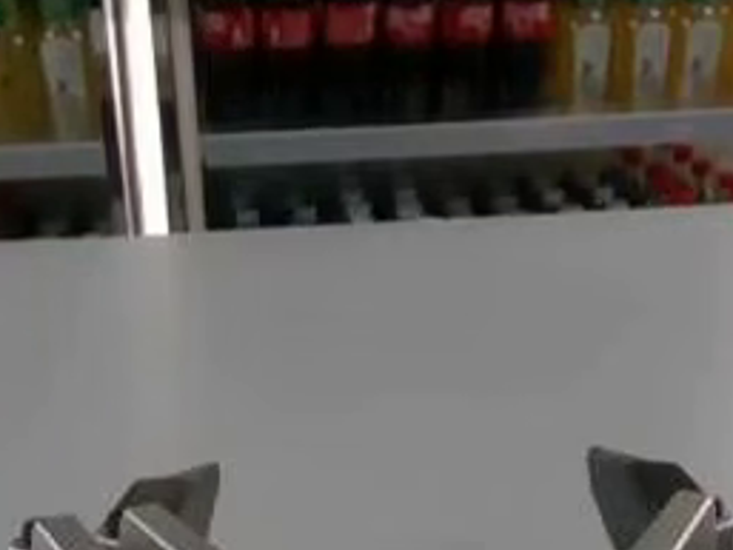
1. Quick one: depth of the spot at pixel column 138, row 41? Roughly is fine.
Approximately 966 mm
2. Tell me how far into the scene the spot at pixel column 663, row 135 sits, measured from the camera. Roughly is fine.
Approximately 1160 mm
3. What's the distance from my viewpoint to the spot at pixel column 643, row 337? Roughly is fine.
Approximately 462 mm
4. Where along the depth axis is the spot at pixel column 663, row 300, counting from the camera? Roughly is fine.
Approximately 500 mm
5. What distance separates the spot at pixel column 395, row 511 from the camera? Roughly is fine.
Approximately 341 mm
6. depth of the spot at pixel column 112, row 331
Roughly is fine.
Approximately 481 mm
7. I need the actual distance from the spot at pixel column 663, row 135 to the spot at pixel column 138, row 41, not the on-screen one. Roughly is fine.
Approximately 632 mm
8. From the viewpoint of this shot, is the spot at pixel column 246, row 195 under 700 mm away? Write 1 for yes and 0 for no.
0
